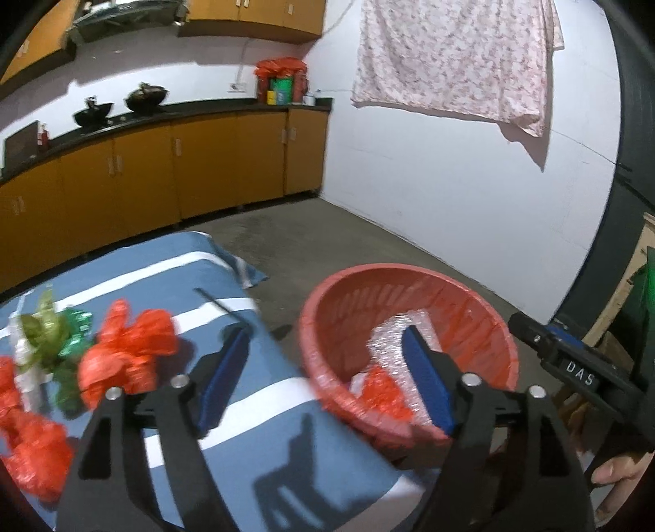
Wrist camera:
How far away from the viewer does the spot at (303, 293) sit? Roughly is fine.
Roughly 43 inches.
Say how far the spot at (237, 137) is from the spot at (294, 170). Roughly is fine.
Best guess: 21 inches.
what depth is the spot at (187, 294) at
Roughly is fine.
11 inches or so.
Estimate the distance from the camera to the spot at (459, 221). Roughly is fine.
Roughly 49 inches from the viewpoint.
